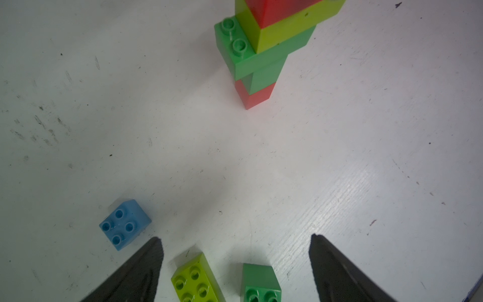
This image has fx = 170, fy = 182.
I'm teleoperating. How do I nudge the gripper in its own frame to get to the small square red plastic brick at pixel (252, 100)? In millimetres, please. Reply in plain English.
In the end effector's frame, the offset from the fingertips to the small square red plastic brick at pixel (252, 100) is 15 mm right, 49 mm up and 125 mm forward.
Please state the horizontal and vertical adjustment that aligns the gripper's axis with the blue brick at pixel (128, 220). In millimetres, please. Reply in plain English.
Aligning the claw with the blue brick at pixel (128, 220) in the gripper's frame takes 110 mm left and 48 mm down.
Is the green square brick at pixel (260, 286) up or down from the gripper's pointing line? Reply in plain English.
To aim directly at the green square brick at pixel (260, 286), the end effector must shift, in its own frame, down.
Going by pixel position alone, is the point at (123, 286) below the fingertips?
Yes.
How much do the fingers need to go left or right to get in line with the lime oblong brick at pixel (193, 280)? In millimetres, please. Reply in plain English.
The left-right offset of the lime oblong brick at pixel (193, 280) with respect to the end effector is 42 mm left.
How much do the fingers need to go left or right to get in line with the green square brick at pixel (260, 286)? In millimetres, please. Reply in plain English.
The left-right offset of the green square brick at pixel (260, 286) with respect to the end effector is 19 mm right.
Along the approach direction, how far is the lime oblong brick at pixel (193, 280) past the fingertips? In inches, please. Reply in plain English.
Along where the gripper points, the separation between its tips and the lime oblong brick at pixel (193, 280) is 1.1 in.
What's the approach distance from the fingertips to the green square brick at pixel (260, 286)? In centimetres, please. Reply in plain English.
To be level with the green square brick at pixel (260, 286), the gripper must still advance 1.8 cm.
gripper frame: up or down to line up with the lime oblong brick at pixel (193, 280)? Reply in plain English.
To aim directly at the lime oblong brick at pixel (193, 280), the end effector must shift, in its own frame, down.
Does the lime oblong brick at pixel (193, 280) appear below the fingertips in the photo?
Yes.
